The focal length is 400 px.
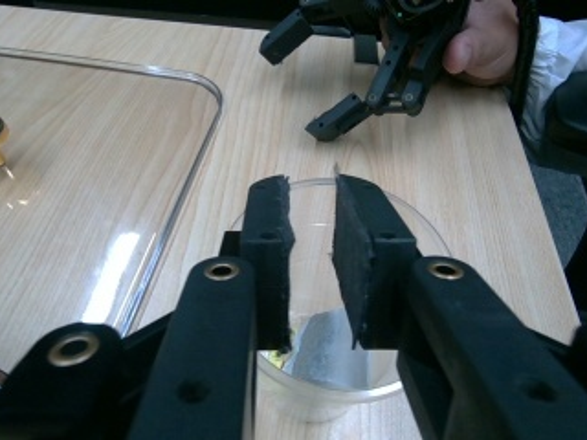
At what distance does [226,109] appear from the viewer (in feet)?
1.000

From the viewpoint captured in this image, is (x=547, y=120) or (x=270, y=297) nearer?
(x=270, y=297)

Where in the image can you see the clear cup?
[336, 365]

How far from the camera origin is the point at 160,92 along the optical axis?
1.025 ft

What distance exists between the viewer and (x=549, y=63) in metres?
0.299

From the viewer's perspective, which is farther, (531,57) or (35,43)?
(35,43)

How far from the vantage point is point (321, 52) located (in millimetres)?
358

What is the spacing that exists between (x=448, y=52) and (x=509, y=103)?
0.359ft

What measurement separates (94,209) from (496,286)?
241 mm

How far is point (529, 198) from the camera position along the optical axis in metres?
0.266

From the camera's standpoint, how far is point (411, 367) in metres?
0.079

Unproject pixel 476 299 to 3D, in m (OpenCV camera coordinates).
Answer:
(0.032, 0.014, 0.069)

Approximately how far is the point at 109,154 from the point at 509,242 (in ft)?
0.871

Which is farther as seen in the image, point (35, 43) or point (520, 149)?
point (35, 43)

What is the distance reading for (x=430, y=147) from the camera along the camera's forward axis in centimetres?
29.1

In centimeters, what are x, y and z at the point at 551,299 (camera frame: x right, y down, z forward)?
(14.2, 4.4, 22.2)

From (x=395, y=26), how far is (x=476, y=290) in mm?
231

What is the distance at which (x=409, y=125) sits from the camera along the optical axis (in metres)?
0.304
